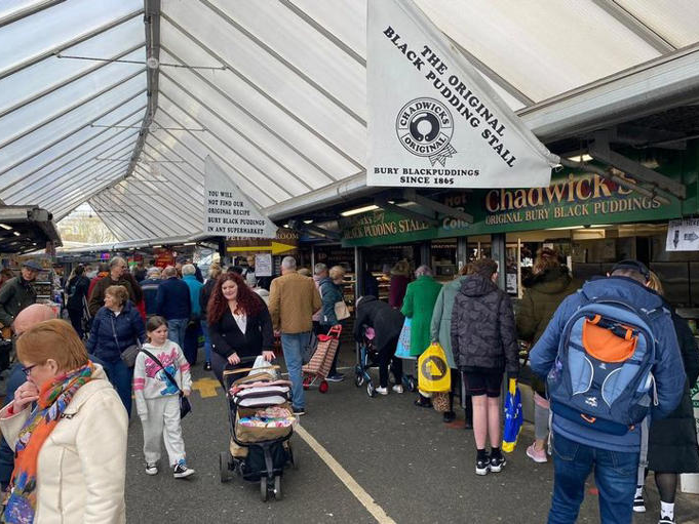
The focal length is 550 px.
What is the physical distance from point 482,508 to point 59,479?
3318 millimetres

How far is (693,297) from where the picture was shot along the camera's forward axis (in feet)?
22.1

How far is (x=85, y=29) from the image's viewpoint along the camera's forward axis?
8.11 metres

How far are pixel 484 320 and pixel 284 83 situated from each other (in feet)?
14.6

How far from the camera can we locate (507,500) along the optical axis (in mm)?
4508

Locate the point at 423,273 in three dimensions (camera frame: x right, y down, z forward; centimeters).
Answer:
(103, 16, 761)

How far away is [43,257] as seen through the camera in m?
24.5

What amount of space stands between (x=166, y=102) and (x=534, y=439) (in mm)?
11227

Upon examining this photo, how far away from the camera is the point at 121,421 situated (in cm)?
231

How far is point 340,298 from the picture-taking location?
30.7 ft

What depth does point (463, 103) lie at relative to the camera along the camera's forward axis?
12.7 ft

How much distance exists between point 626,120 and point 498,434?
2.99 m

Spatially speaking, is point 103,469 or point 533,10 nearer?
point 103,469

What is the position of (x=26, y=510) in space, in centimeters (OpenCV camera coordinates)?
(-129, 99, 223)

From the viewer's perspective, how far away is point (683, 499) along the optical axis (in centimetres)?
450

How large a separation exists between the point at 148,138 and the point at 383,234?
10.9m

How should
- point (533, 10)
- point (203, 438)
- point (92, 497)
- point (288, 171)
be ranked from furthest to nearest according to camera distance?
1. point (288, 171)
2. point (203, 438)
3. point (533, 10)
4. point (92, 497)

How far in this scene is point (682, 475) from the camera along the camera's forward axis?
463 centimetres

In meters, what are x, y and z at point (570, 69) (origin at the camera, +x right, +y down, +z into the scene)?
(1.67, -1.46, 4.08)

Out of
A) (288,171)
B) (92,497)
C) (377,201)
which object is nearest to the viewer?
(92,497)

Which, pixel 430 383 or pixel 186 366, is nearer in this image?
pixel 186 366

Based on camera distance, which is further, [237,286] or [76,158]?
[76,158]

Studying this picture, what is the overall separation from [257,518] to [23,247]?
94.0 feet
